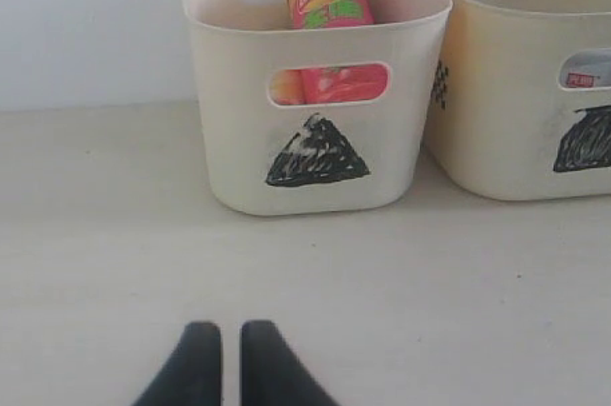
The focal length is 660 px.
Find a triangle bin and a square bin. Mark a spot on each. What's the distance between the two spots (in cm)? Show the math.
Triangle bin: at (237, 124), depth ≈ 43.8 cm
Square bin: at (504, 112), depth ≈ 45.2 cm
Gap in the image plane ≈ 18.3 cm
Depth gap = 45.2 − 43.8 = 1.4 cm
Straight-line distance = √(gap in the image plane² + depth gap²) = √(18.3² + 1.4²) = 18.4 cm
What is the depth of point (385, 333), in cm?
37.6
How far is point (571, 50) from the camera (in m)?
0.411
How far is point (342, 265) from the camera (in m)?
0.432
